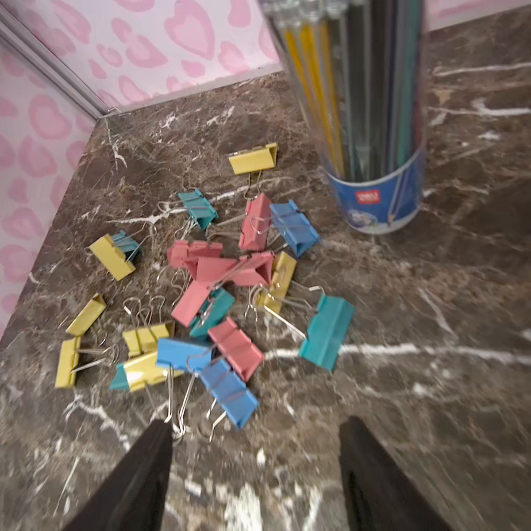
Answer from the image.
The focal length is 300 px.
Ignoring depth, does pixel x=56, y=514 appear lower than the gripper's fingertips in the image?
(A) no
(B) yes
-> B
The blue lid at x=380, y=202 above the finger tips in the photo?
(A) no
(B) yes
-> B
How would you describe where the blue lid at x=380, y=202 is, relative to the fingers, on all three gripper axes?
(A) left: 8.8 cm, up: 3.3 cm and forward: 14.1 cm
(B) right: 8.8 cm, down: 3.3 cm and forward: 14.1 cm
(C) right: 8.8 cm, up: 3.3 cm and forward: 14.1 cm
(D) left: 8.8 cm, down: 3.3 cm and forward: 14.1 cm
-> C
